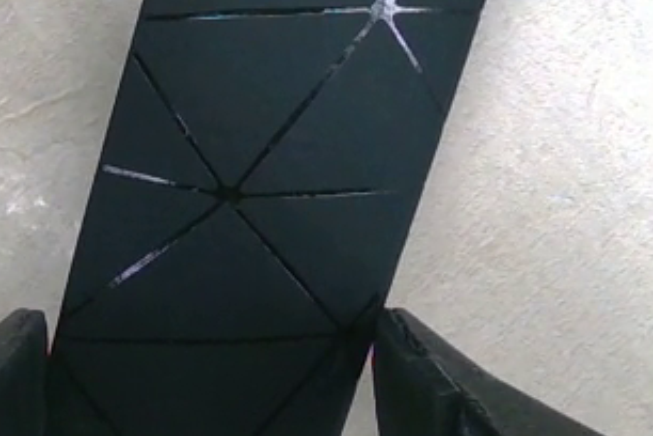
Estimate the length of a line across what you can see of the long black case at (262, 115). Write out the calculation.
Real size ≈ 5.2 cm
Opposite edges: (125, 70), (426, 170)
Size in the image = √((426 − 125)² + (170 − 70)²) = 317 px
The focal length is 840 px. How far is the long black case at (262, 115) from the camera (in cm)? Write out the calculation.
Depth = focal length × real size / size in the image = 840 × 5.2 / 317 = 13.8 cm
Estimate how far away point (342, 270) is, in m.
0.140
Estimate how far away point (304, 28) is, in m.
0.133
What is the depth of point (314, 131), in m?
0.136
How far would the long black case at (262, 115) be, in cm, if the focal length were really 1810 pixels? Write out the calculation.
Depth = focal length × real size / size in the image = 1810 × 5.2 / 317 = 29.7 cm
